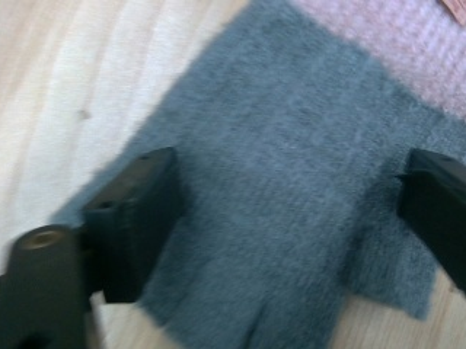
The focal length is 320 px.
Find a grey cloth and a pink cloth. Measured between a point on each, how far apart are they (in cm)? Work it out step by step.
Grey cloth: pixel (287, 118), depth ≈ 10.5 cm
Pink cloth: pixel (460, 64), depth ≈ 12.9 cm
Difference across the image ≈ 7.8 cm
Depth difference = 12.9 - 10.5 = 2.4 cm
Total distance = sqrt(difference across the image^2 + depth difference^2) = sqrt(7.8^2 + 2.4^2) = 8.2 cm
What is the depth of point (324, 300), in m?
0.10
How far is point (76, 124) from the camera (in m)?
0.11
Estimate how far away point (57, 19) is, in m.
0.12
